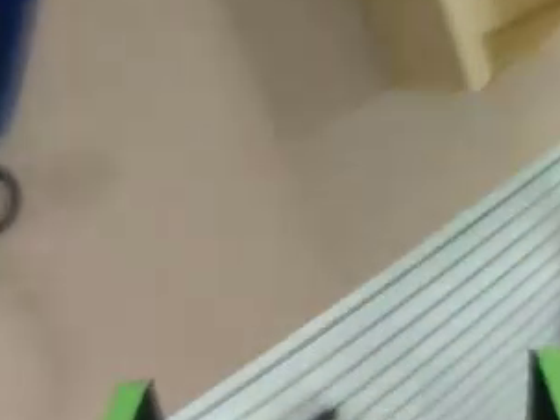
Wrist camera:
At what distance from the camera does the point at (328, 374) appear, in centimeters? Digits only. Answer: 68.7
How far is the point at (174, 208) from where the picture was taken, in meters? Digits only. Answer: 0.421
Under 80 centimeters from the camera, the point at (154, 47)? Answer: yes
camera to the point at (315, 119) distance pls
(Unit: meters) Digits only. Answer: 0.459
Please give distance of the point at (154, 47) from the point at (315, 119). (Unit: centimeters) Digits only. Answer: 12.5
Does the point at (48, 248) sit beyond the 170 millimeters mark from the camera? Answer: yes
